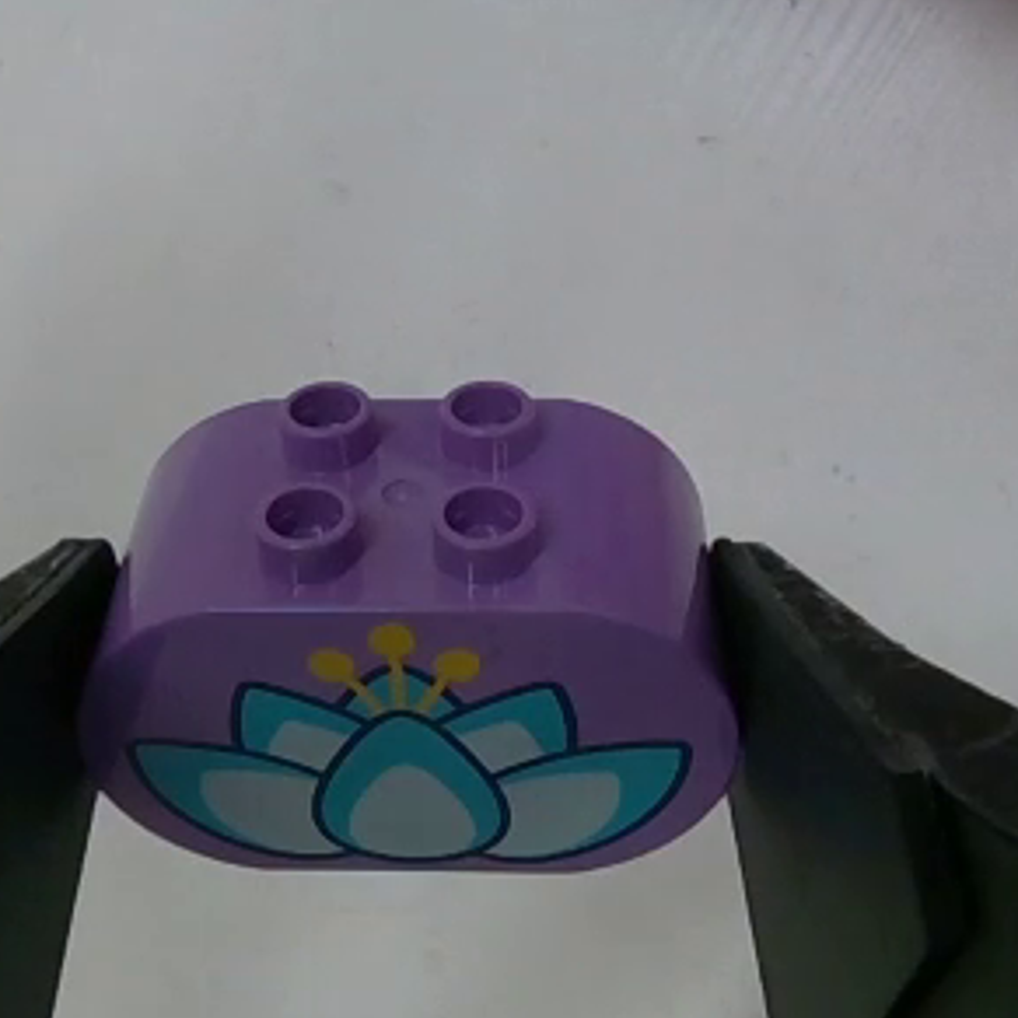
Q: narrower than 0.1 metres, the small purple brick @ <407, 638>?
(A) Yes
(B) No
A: A
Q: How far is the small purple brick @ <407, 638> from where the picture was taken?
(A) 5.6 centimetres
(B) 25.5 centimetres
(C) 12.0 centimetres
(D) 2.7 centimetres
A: C
